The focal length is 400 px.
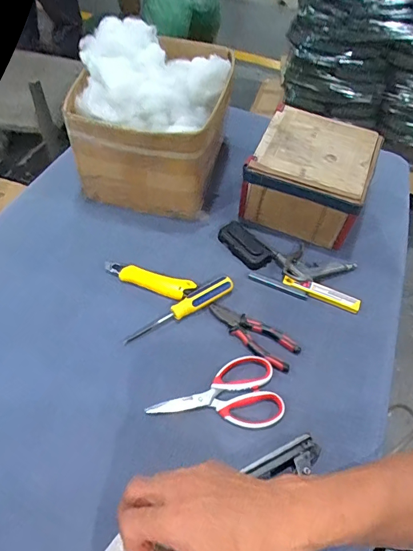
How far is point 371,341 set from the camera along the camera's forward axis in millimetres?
669

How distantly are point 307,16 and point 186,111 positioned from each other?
1.421m

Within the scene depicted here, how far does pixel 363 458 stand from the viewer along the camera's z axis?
55.8cm

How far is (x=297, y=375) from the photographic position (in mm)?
612

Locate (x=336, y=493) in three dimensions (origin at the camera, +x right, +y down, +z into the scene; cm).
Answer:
(9.8, 16.4, 30.5)

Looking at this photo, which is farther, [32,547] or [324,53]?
[324,53]

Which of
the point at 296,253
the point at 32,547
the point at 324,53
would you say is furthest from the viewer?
the point at 324,53

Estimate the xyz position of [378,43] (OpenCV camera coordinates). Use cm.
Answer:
(59.1, -80.0, 138.0)

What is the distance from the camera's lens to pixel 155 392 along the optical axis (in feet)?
1.923

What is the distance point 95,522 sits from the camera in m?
0.488

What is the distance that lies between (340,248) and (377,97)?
1.239 metres

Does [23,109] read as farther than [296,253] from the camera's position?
Yes

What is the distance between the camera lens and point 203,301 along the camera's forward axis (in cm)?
66.1

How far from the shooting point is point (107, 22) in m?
0.730

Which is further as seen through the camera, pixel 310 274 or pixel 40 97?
pixel 40 97

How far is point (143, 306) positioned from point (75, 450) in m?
0.239

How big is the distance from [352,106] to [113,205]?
4.854ft

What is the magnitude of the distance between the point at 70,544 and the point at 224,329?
0.343 metres

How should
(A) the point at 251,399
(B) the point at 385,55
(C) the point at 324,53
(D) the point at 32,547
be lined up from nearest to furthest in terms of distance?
(D) the point at 32,547, (A) the point at 251,399, (B) the point at 385,55, (C) the point at 324,53

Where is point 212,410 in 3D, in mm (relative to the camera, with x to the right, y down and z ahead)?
(8, 191, 572)

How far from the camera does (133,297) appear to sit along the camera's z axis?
27.05 inches

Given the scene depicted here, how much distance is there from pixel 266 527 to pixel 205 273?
1.597 feet

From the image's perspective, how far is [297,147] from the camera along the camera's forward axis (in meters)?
0.745
